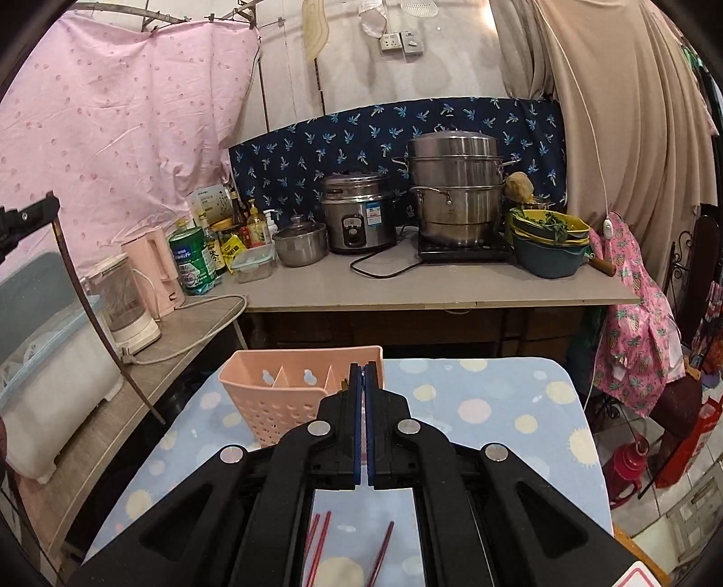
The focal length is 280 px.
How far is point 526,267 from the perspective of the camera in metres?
0.68

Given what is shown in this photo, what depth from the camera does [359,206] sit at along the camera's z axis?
0.84 metres

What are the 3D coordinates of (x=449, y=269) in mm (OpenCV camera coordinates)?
(237, -94, 746)

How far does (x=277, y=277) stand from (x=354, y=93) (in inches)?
34.31

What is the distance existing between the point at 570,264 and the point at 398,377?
55.5 centimetres

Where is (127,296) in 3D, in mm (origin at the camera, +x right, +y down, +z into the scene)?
(-595, -16, 520)

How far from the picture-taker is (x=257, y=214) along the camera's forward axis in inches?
40.91

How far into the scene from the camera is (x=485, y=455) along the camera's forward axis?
6.0cm

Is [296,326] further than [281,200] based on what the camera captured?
No

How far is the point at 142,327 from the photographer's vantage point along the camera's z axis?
54.4 centimetres

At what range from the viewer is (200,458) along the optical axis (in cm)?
33.3

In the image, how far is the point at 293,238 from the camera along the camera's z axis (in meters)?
0.87

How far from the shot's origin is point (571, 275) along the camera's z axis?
0.63 m

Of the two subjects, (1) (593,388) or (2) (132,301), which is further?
(1) (593,388)

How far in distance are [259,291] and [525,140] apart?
1.09 m

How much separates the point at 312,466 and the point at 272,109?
143.4 centimetres

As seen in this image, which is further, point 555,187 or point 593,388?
point 555,187
